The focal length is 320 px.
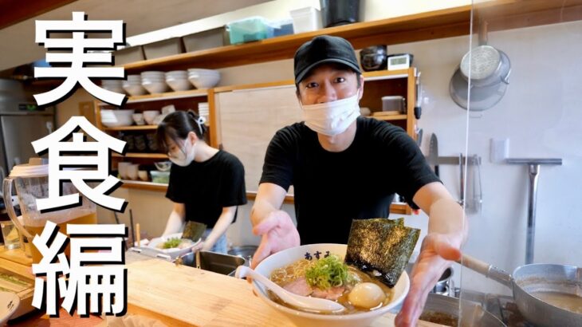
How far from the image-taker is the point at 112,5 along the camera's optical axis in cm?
172

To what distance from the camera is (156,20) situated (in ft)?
6.77

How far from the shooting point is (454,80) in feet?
7.23

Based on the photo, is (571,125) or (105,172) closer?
(105,172)

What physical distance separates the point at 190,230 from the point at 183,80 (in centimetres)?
170

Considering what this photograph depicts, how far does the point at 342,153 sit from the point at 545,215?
4.90 ft

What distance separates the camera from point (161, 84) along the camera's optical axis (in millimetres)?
3344

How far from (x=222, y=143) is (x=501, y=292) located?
244 centimetres

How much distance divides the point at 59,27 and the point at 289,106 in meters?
1.55

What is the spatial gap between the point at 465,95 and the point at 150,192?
3.54 metres

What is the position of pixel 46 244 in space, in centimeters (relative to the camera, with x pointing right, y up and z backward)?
(-88, -29, -114)

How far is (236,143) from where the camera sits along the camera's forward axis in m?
2.96

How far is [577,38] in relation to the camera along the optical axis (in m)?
1.72

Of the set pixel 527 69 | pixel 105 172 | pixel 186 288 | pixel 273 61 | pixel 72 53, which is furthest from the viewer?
pixel 273 61

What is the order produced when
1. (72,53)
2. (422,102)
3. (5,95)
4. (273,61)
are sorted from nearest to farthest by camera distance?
1. (72,53)
2. (422,102)
3. (273,61)
4. (5,95)

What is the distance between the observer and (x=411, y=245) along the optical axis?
760 mm

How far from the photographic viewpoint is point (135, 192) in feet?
13.5

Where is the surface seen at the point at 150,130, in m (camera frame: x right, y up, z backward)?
(-1.66, 0.39, -3.75)

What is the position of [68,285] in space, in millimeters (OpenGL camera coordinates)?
(-706, -389, -1011)

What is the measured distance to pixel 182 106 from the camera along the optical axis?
138 inches

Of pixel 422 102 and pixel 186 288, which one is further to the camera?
pixel 422 102

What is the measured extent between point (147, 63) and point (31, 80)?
262 cm
